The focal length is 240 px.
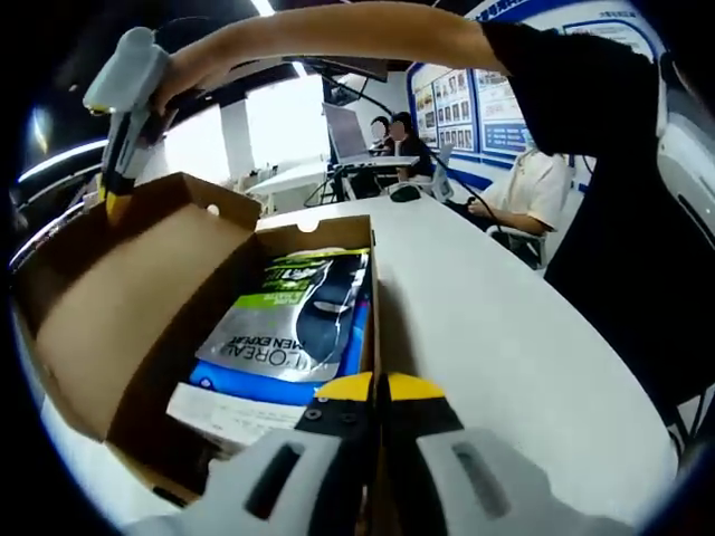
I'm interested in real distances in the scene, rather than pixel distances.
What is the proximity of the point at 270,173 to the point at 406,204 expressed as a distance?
371.7 centimetres

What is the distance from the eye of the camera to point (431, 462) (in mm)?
45

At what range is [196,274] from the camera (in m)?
0.176

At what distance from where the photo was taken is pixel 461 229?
43.8 cm

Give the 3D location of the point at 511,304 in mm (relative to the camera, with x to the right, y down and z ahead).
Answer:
(159, 39, 238)

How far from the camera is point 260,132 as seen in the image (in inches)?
134.72

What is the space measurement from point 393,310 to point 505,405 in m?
0.156

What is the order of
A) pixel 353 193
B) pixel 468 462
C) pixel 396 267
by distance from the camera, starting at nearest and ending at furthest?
pixel 468 462, pixel 396 267, pixel 353 193

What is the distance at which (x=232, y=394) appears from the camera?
116 millimetres

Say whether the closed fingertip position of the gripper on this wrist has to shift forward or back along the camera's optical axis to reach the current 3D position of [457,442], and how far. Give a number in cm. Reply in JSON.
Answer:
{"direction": "back", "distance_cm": 7.2}

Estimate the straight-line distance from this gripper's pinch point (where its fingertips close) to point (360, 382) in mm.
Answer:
26

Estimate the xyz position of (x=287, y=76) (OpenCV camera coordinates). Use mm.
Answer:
(-1556, -3513, 2959)

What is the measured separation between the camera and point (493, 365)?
0.175 metres

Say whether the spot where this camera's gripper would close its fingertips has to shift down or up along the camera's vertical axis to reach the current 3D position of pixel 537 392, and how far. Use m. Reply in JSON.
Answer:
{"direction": "down", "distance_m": 0.050}

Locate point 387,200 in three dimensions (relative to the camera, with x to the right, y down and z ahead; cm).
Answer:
(4.1, -21.3, 69.5)

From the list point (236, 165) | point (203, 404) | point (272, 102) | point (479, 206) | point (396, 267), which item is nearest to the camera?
point (203, 404)

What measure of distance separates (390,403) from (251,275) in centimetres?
23.1

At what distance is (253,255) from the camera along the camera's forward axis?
0.869ft

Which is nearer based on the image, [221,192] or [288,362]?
[288,362]

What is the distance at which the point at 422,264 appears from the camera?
33.9cm

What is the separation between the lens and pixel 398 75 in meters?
3.162

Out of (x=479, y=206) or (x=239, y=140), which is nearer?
(x=479, y=206)

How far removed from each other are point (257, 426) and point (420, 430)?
0.264 feet

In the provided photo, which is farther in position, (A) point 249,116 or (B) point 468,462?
(A) point 249,116

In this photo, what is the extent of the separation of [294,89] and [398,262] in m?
4.502

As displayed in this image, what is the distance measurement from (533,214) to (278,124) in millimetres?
4299

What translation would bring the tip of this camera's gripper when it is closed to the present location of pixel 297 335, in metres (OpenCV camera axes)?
(-0.048, -0.007, 0.024)
